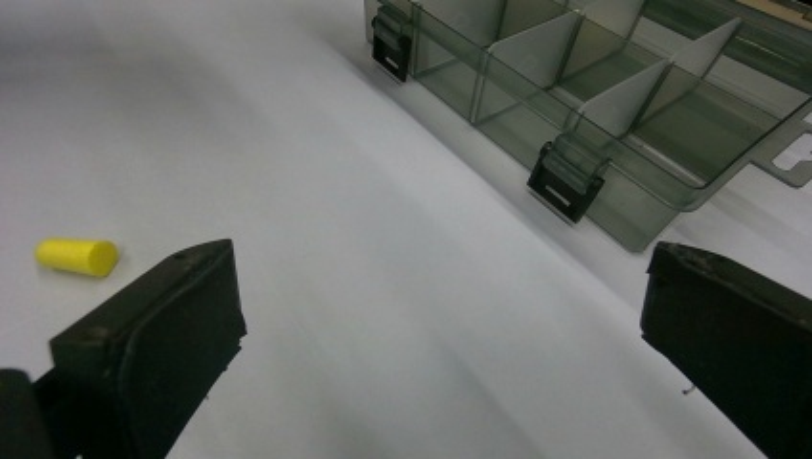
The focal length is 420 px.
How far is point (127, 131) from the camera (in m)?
0.195
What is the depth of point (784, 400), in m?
0.061
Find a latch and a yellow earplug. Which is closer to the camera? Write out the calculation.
Latch: at (389, 23), depth ~ 20.8 cm
Yellow earplug: at (85, 257), depth ~ 14.1 cm
Compare the depths: 14.1 < 20.8
Closer: yellow earplug
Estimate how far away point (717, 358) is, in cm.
7.1
